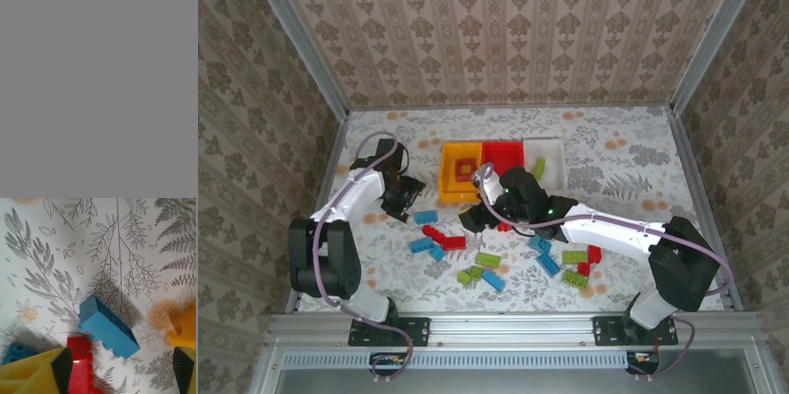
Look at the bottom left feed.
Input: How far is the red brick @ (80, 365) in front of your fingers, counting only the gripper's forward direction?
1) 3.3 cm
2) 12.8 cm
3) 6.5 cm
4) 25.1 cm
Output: 1)
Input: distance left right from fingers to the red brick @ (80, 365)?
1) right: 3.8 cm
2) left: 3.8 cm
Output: 2)
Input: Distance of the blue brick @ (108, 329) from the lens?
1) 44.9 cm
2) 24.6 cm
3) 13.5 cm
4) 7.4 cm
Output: 3)
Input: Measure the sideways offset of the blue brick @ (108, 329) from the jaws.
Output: Left: 1.2 cm.
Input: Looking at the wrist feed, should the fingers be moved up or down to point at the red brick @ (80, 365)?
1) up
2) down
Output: 2)
